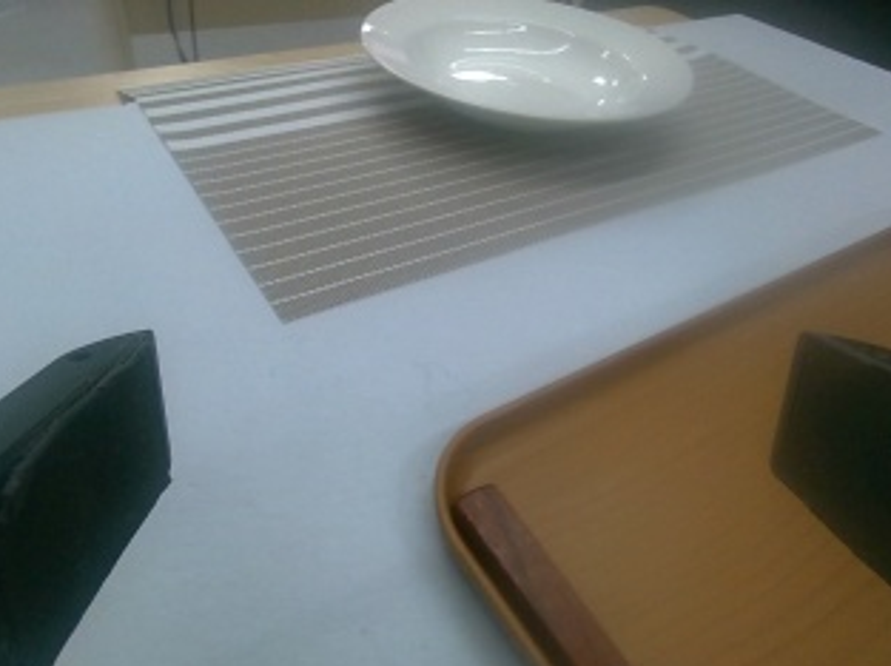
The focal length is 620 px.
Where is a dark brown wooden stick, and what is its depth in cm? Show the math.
Pixel: (545, 610)
Edges: (517, 612), (563, 578)
Size in the image = sqrt((563 - 517)^2 + (612 - 578)^2) = 57 px
True size: about 1.6 cm
Depth = focal length * true size / size in the image = 620 * 1.6 / 57 = 17.4 cm
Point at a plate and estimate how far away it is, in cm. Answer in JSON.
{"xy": [536, 64], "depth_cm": 44.6}
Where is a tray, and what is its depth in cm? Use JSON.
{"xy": [707, 573], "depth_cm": 18.4}
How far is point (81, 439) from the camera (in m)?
0.068
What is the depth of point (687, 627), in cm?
17.2
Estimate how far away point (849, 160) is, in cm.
40.6
